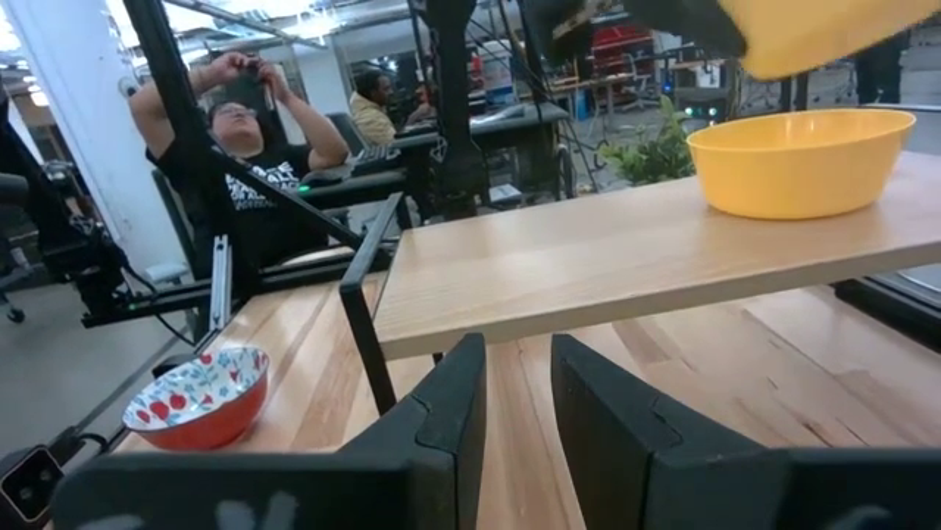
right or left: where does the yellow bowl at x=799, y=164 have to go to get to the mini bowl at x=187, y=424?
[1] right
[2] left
[2]
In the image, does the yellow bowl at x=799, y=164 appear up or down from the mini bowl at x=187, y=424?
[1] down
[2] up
[2]
